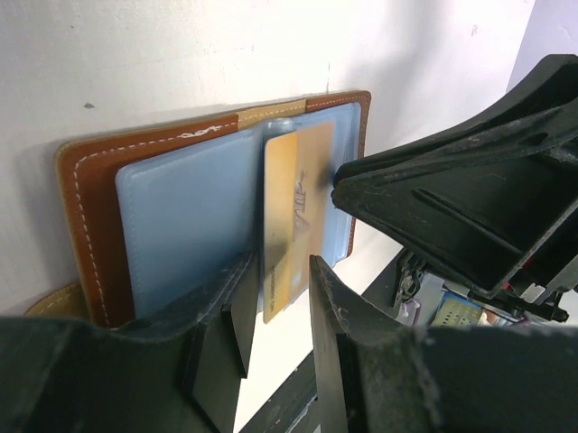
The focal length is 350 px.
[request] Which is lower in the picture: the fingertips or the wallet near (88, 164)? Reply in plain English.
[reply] In the picture, the fingertips appear lower than the wallet near (88, 164).
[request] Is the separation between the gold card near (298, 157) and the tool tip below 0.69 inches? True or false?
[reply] false
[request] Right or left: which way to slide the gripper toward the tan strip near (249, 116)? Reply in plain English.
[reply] Left, judging by the image.
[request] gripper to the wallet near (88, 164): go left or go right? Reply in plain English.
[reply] left
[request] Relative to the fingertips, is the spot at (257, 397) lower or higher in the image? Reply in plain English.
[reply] In the image, the spot at (257, 397) appears lower than the fingertips.
